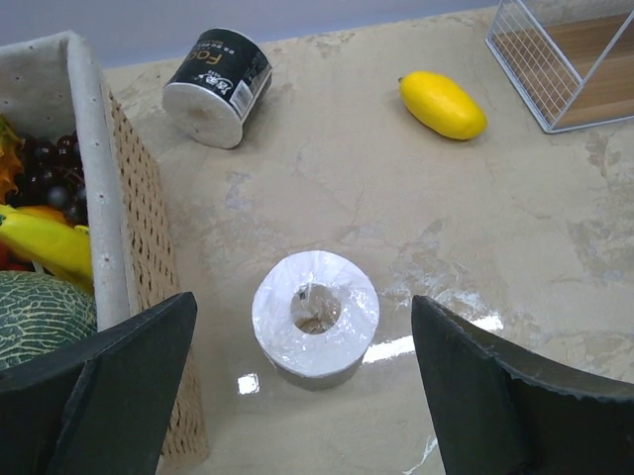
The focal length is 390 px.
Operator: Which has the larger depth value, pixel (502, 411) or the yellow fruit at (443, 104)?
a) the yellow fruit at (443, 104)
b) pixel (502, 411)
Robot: a
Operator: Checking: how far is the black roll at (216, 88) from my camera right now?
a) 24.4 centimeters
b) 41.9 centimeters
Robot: b
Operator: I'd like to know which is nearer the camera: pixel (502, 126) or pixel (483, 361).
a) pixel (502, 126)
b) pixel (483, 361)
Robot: b
